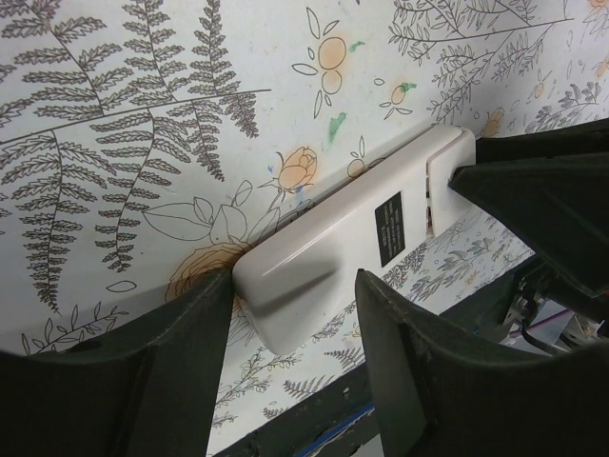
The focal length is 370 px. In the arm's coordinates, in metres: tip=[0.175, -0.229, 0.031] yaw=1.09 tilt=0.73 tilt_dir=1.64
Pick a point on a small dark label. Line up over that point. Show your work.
Small dark label: at (387, 214)
Where the gripper would land: (293, 277)
Error right in the picture ≈ 0.048 m
Error up in the picture ≈ 0.015 m
Picture right, in the arm's axes = (cos(yaw), sin(yaw)) = (cos(1.09), sin(1.09)) = (0.462, 0.887)
Picture up, in the arm's axes = (-sin(yaw), cos(yaw)) = (-0.887, 0.462)
Move = error right × picture right + error up × picture up = 0.048 × (0.462, 0.887) + 0.015 × (-0.887, 0.462) = (0.009, 0.050) m
New position = tip + move = (0.175, -0.229) + (0.009, 0.050) = (0.184, -0.179) m
Length of the move = √(0.009² + 0.050²) = 0.051 m
Lined up to begin with (within 0.02 m)? 0.051 ≥ 0.02, so no
